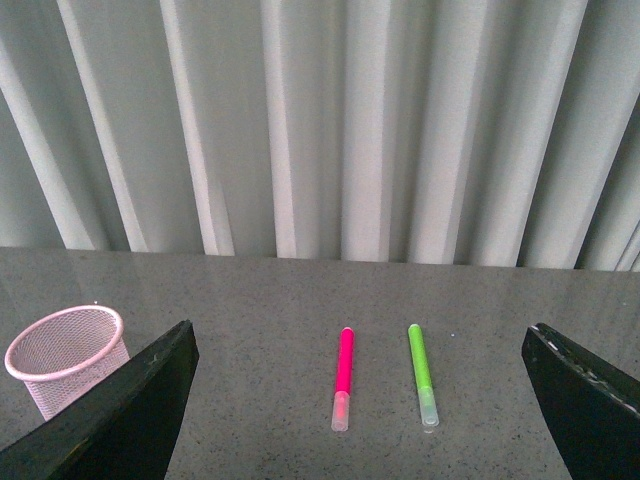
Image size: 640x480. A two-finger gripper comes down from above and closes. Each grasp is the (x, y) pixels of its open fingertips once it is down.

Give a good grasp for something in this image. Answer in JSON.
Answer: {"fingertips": [[328, 372], [362, 375]]}

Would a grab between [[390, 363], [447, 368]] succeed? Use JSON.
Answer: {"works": true}

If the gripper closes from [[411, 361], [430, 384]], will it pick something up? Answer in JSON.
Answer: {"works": false, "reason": "too_narrow"}

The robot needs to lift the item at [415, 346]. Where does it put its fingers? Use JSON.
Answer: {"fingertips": [[403, 371], [437, 373]]}

